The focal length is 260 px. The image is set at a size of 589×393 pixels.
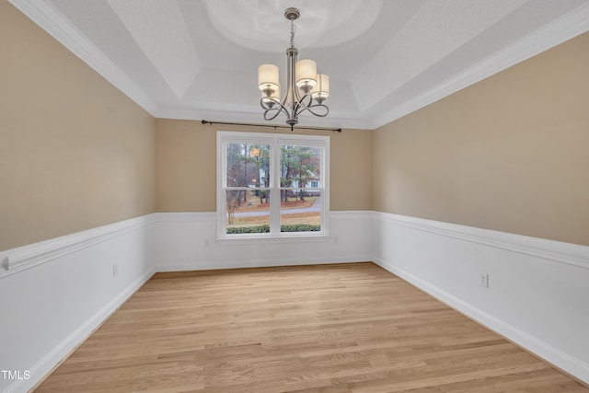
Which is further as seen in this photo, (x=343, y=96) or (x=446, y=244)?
(x=343, y=96)

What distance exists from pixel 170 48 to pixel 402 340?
3.41m

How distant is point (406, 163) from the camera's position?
3.63 meters

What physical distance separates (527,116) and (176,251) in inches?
172

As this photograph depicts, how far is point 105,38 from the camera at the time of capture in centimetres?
205

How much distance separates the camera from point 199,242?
4.01m

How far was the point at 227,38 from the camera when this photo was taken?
103 inches

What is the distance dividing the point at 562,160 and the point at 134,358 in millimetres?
3467

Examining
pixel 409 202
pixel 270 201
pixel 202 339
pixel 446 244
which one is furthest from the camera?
pixel 270 201

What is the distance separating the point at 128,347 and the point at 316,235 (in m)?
2.94

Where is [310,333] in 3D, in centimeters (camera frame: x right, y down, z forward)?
(14, 120, 228)

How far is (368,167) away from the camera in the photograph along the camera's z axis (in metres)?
4.52

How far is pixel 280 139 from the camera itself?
423 cm

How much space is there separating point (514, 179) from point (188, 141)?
3.94 m

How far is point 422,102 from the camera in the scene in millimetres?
3270

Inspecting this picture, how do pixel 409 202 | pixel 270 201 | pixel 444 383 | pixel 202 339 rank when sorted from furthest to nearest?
pixel 270 201 > pixel 409 202 > pixel 202 339 > pixel 444 383

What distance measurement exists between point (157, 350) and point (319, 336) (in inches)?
51.5

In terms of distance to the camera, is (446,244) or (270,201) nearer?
(446,244)

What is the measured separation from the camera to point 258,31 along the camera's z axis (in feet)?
8.24

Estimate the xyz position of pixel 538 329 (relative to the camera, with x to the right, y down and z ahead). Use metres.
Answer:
(1.92, 1.04, 2.04)

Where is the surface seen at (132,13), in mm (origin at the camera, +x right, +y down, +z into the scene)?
(-1183, -1334, 1893)

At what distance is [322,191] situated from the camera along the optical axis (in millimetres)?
4441

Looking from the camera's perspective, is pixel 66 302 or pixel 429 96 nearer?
pixel 66 302
